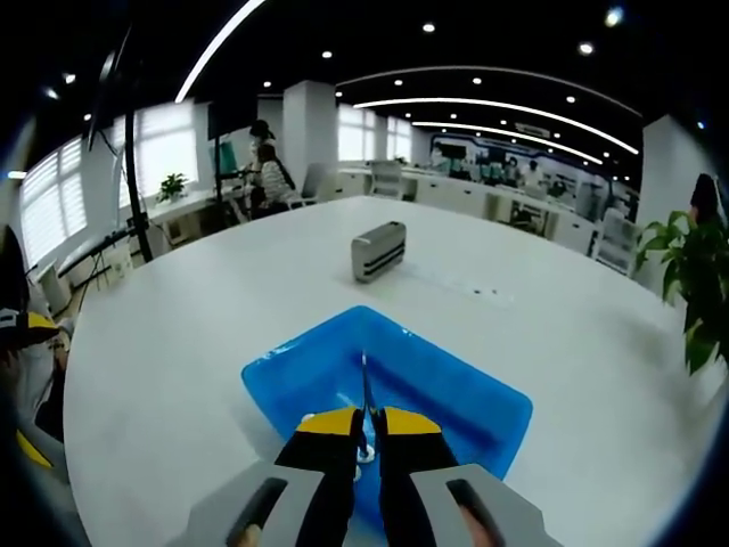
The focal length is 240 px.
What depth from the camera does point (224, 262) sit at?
0.42m

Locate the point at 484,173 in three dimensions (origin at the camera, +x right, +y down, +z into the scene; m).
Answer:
(2.629, -2.641, 4.473)

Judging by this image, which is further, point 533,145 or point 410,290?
point 533,145

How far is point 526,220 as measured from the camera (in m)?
3.62

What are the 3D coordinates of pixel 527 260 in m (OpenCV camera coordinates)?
(0.376, -0.072, 0.470)

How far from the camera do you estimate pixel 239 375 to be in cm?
19.8

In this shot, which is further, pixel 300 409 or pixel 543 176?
pixel 543 176

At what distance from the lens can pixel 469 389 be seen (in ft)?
0.50

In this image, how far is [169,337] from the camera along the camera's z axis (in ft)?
0.74

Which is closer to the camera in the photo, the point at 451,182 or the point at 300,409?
the point at 300,409

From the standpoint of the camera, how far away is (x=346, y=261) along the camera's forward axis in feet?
1.38

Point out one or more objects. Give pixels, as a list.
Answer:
- tweezers [366,393]

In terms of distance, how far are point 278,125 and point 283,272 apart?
469.1 centimetres

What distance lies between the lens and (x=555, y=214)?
185.1cm

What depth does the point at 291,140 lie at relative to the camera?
10.895 ft

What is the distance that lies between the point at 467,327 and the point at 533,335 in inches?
3.78

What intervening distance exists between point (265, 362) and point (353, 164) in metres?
5.53

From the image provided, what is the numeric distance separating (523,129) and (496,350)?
593.7 cm
